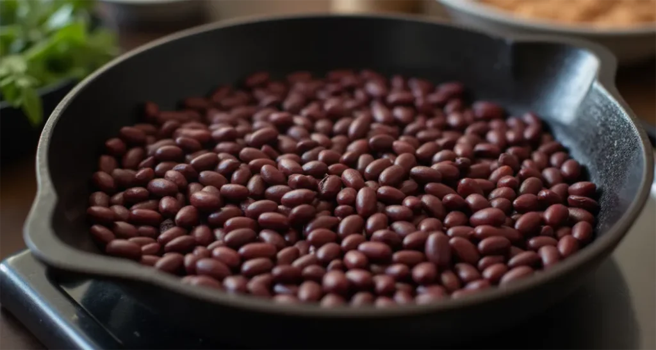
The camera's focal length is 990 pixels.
Input: longest dimension the black pan interior
I need it in inches. Use a full sentence.
Output: The longest visible dimension of the black pan interior is 10.8 inches.
Input: So how far away from us is the black pan interior in this picture? I need it in inches. Use a full sentence.
Output: The black pan interior has a depth from the camera of 21.1 inches.
Input: how long is the pile of red kidney beans
I need it in inches. Use a full sentence.
Output: Along its longest axis, the pile of red kidney beans measures 8.6 inches.
Input: If I'm looking through this camera, how far away is the pile of red kidney beans? I need it in inches. Use a full sentence.
Output: The pile of red kidney beans has a depth from the camera of 16.9 inches.
